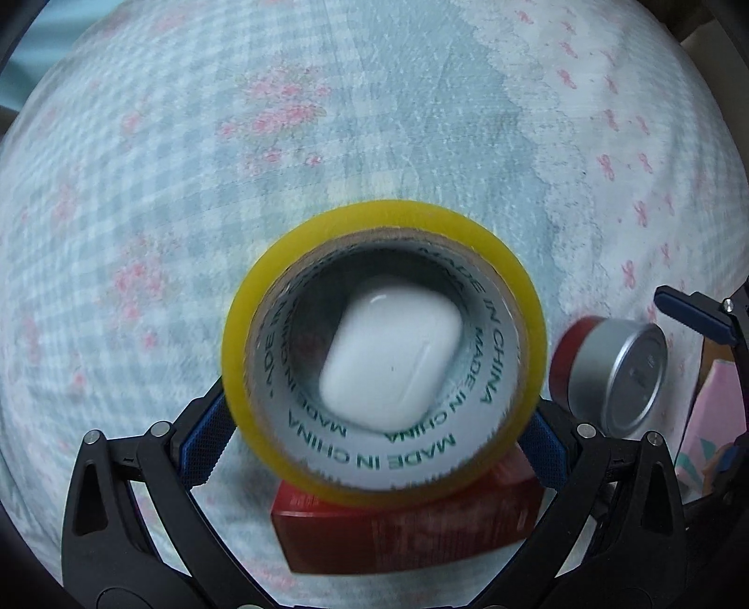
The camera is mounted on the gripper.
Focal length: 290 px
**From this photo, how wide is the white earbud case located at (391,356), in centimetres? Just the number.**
3.8

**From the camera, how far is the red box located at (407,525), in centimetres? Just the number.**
6.7

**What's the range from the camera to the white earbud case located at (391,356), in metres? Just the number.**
0.088

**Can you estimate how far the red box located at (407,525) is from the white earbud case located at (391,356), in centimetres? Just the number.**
5.7

